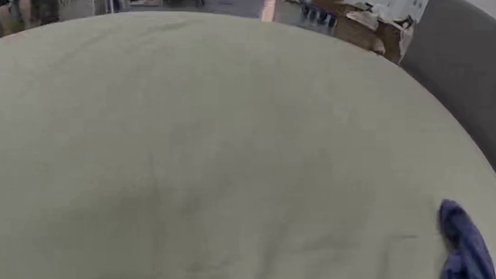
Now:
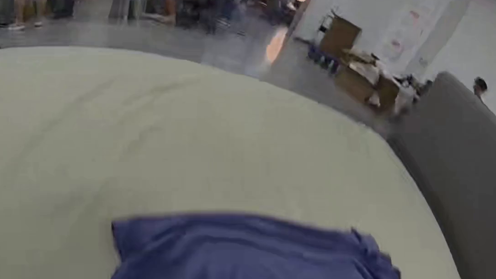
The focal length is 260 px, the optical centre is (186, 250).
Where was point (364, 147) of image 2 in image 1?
[380, 70]
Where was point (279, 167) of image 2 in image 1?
[303, 78]
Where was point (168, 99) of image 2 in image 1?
[174, 39]
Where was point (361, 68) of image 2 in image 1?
[358, 16]
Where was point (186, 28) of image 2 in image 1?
[174, 6]
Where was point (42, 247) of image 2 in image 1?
[61, 161]
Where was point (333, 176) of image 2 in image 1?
[358, 88]
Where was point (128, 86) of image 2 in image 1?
[131, 36]
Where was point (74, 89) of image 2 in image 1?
[77, 47]
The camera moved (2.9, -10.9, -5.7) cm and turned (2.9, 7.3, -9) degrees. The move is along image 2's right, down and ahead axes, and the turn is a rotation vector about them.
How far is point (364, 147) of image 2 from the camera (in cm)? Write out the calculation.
In image 1: (380, 70)
Lens distortion: too large to triangulate
Depth ≈ 77.2 cm
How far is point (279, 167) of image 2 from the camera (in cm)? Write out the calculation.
In image 1: (303, 78)
Lens distortion: too large to triangulate
Depth ≈ 51.7 cm
